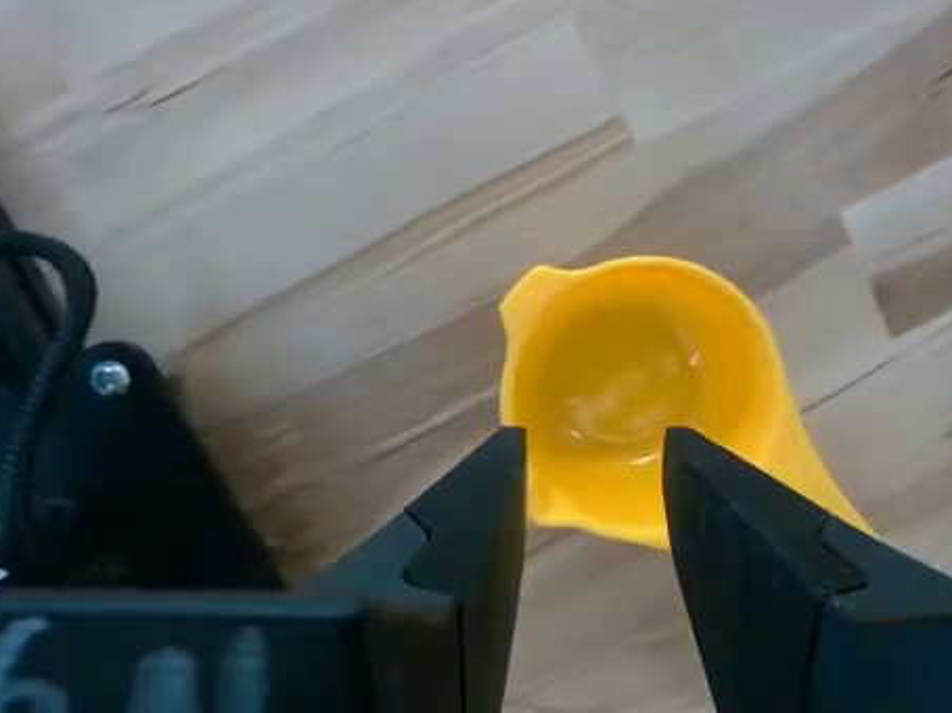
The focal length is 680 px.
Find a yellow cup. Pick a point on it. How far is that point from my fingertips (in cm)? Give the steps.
Where the fingertips would meet: pixel (605, 461), depth: about 11.0 cm
Yellow cup: pixel (643, 354), depth: about 20.3 cm
Forward = object depth - fingertip depth = 20.3 - 11.0 = 9.3 cm
Right of the fingertips: about 2.0 cm
Down from the fingertips: about -1.6 cm
Total distance = sqrt(forward^2 + right^2 + down^2) = sqrt(9.3^2 + 2.0^2 + (-1.6)^2) = 9.6 cm
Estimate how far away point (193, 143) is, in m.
0.195
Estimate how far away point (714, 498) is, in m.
0.083
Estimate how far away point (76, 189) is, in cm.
19.5
